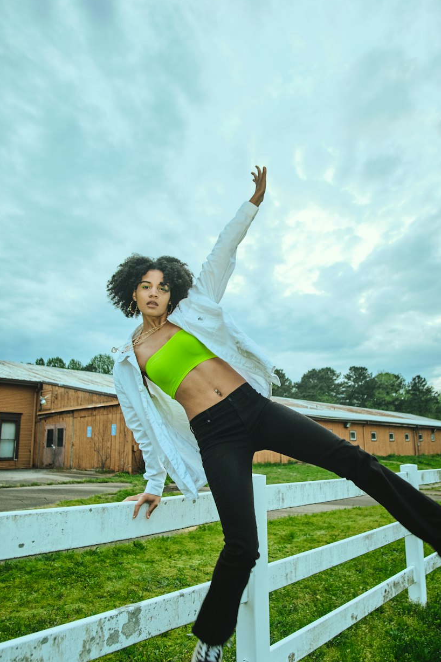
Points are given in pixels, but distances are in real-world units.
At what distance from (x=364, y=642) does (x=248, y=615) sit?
1643 millimetres

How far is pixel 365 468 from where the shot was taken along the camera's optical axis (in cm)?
207

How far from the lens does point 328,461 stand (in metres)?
2.11

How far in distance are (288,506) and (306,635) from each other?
0.72 metres

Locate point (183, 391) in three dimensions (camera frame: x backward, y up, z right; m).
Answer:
(-2.35, -0.33, -0.19)

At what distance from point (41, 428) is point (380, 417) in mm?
23247

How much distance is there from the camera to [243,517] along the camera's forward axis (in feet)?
6.23

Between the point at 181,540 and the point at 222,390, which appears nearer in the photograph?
the point at 222,390

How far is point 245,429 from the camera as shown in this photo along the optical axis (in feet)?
6.92

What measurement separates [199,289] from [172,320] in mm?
250

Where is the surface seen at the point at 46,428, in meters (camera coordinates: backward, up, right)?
(-22.03, -4.82, -8.45)

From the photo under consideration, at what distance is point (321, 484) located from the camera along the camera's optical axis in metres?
2.84

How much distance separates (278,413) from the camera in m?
2.20

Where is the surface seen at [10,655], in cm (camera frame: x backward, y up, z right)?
(-136, -101, -65)

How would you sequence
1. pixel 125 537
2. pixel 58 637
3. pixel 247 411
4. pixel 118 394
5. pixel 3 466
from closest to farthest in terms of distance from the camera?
pixel 58 637, pixel 125 537, pixel 247 411, pixel 118 394, pixel 3 466

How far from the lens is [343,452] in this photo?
6.89 feet

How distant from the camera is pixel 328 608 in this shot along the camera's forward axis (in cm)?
368

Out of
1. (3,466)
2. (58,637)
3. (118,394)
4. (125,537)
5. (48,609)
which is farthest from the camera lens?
(3,466)

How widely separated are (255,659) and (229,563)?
0.68 m

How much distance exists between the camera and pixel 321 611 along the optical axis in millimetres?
3612

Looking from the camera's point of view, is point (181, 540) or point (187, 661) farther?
point (181, 540)

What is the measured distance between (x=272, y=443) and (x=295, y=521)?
253 inches

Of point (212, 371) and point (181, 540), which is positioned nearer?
point (212, 371)
